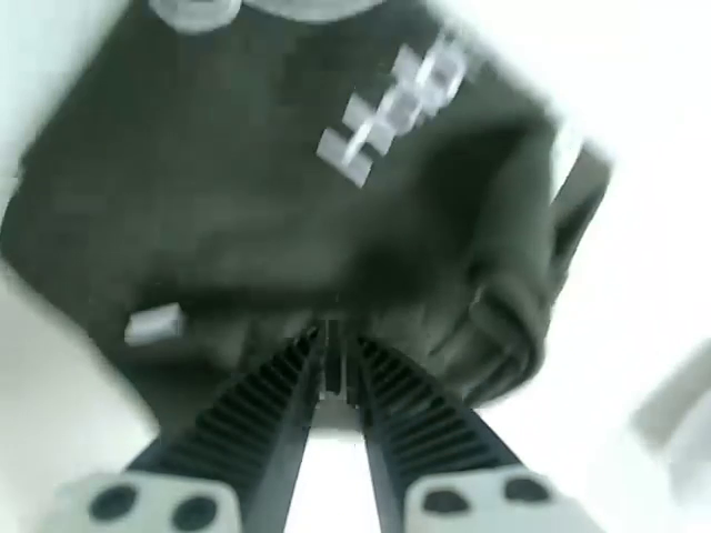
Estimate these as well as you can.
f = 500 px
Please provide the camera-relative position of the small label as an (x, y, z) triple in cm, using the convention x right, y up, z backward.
(-7.8, -2.1, -18.4)
